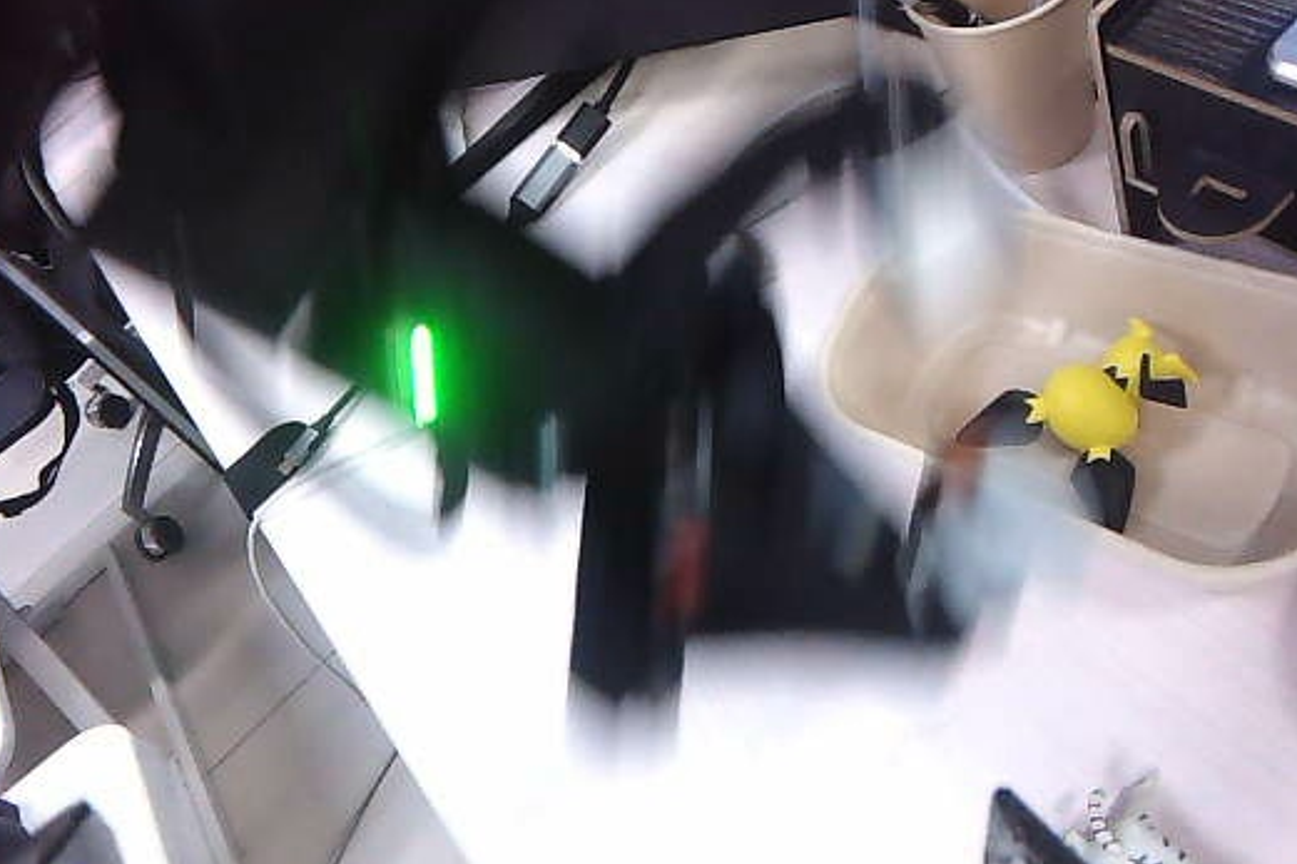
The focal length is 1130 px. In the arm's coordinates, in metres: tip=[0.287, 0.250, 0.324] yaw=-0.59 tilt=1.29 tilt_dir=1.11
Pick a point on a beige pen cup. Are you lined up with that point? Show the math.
Beige pen cup: pixel (1019, 70)
Going straight down, the gripper lands: below the picture
Offset right in the picture ≈ 0.067 m
Offset up in the picture ≈ 0.355 m
Picture right, in the arm's axes = (cos(yaw), sin(yaw)) = (cos(-0.59), sin(-0.59)) = (0.831, -0.556)
Picture up, in the arm's axes = (-sin(yaw), cos(yaw)) = (0.556, 0.831)
Move = offset right * picture right + offset up * picture up = 0.067 * (0.831, -0.556) + 0.355 * (0.556, 0.831) = (0.253, 0.258) m
Goal = tip + move = (0.287, 0.250) + (0.253, 0.258) = (0.540, 0.508) m
Distance to move = sqrt(0.253^2 + 0.258^2) = 0.361 m
Lined up (within 0.02 m)? 0.361 >= 0.02, so no
